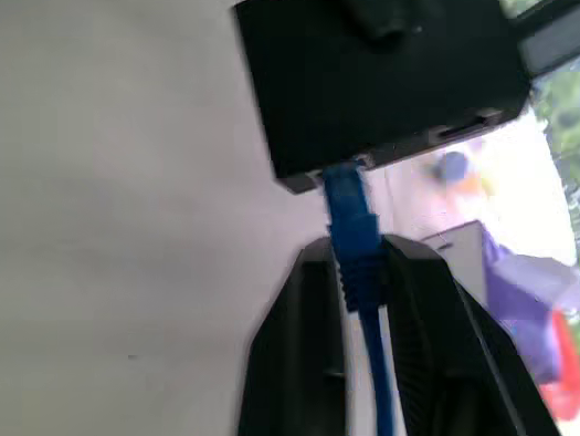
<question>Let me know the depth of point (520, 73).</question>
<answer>About 9.3 cm.</answer>
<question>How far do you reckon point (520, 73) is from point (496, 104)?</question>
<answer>Around 0.8 cm, point to point.</answer>
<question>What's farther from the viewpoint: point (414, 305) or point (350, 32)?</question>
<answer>Point (350, 32) is the farther one.</answer>
